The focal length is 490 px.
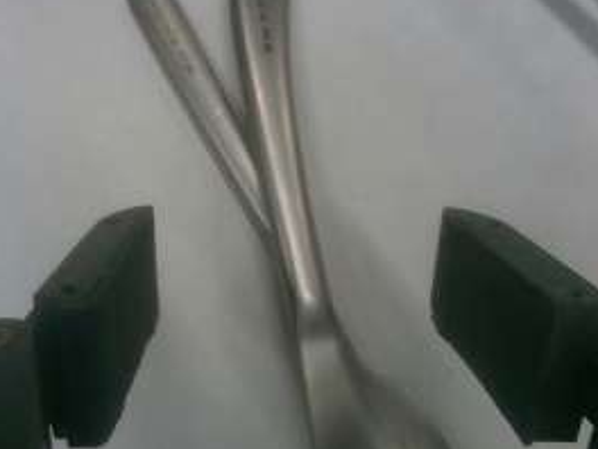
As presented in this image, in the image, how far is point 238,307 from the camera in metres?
0.131

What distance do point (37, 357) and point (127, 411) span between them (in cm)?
6.9

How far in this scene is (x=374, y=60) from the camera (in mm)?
143

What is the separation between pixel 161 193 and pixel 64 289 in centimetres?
7.0

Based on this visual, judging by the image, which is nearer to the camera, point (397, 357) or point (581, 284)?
point (581, 284)

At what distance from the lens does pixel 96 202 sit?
13.4 centimetres

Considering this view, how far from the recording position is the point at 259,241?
0.134 meters

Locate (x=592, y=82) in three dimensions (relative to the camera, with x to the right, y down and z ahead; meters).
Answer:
(0.081, -0.040, 0.143)

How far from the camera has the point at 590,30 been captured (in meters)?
0.146

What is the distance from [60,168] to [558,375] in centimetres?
12.7

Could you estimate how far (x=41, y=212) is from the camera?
13.3cm

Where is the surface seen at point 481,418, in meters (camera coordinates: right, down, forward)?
(0.045, 0.048, 0.128)

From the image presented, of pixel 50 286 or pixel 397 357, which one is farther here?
pixel 397 357

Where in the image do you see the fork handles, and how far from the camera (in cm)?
(270, 105), 13.4 cm

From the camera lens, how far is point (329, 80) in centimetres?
14.2

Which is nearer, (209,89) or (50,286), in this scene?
(50,286)

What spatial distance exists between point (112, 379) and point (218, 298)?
6.0cm

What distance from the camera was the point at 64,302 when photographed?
2.53 inches
